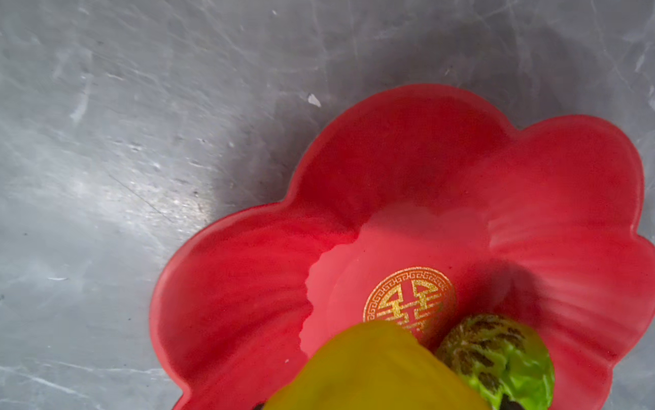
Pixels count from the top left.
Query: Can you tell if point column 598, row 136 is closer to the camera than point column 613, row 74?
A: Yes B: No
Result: A
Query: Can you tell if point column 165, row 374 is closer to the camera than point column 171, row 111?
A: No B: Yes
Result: A
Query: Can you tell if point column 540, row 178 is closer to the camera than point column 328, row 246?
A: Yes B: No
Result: A
